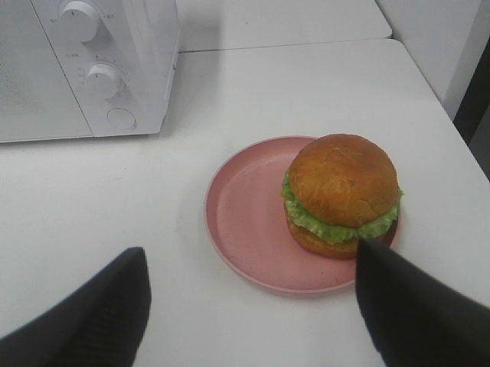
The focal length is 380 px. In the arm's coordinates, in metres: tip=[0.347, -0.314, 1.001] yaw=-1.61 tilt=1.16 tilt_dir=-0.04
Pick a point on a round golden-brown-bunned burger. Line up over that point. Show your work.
Round golden-brown-bunned burger: pixel (342, 196)
Going straight down, the gripper lands: below the picture
Error right in the picture ≈ 0.090 m
Error up in the picture ≈ 0.160 m
Picture right, in the arm's axes = (cos(yaw), sin(yaw)) = (cos(-1.61), sin(-1.61)) = (-0.039, -0.999)
Picture up, in the arm's axes = (-sin(yaw), cos(yaw)) = (0.999, -0.039)
Move = error right · picture right + error up · picture up = 0.090 · (-0.039, -0.999) + 0.160 · (0.999, -0.039) = (0.156, -0.096) m
Goal = tip + move = (0.347, -0.314) + (0.156, -0.096) = (0.503, -0.410) m
Distance to move = √(0.156² + (-0.096)²) = 0.183 m
Lined up before moving (within 0.02 m)? 0.183 ≥ 0.02, so no
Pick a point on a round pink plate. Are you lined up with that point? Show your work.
Round pink plate: pixel (245, 222)
Going straight down, the gripper lands: below the picture
Error right in the picture ≈ 0.006 m
Error up in the picture ≈ 0.196 m
Picture right, in the arm's axes = (cos(yaw), sin(yaw)) = (cos(-1.61), sin(-1.61)) = (-0.039, -0.999)
Picture up, in the arm's axes = (-sin(yaw), cos(yaw)) = (0.999, -0.039)
Move = error right · picture right + error up · picture up = 0.006 · (-0.039, -0.999) + 0.196 · (0.999, -0.039) = (0.196, -0.014) m
Goal = tip + move = (0.347, -0.314) + (0.196, -0.014) = (0.543, -0.328) m
Distance to move = √(0.196² + (-0.014)²) = 0.196 m
Lined up (within 0.02 m)? 0.196 ≥ 0.02, so no
